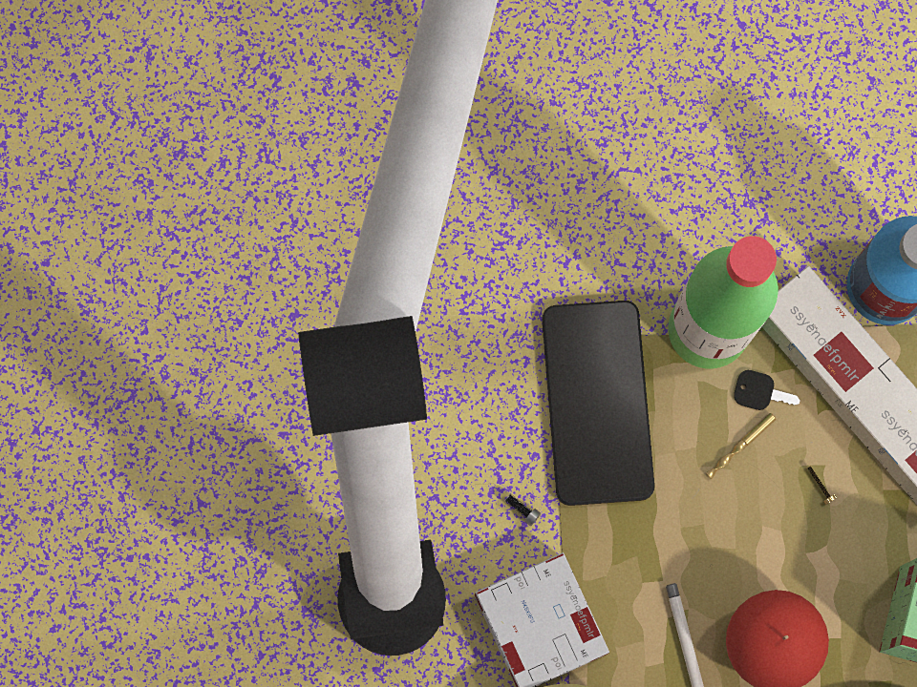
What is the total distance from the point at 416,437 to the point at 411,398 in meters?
0.450

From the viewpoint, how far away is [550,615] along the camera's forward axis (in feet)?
5.552

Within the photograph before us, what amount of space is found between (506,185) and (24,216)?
356 mm

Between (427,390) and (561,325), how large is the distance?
0.355ft

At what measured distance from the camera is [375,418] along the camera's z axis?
130.1 centimetres

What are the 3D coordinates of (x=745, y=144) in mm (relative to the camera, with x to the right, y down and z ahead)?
(214, -148, 1790)

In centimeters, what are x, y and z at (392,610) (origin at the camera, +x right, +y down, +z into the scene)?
(-4.4, 17.6, 158.6)

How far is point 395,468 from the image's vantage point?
138.9cm

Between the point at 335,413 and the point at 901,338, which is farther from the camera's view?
the point at 901,338

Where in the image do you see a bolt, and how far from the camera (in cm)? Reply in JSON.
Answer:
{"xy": [523, 510], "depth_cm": 172.7}

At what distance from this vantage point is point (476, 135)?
5.862ft

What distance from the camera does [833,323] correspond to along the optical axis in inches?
67.94

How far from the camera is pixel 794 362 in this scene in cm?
175.3

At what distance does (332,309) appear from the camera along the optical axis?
1.760m

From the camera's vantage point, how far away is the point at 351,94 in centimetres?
179.1

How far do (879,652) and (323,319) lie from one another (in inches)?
18.39

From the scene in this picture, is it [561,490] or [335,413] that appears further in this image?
[561,490]
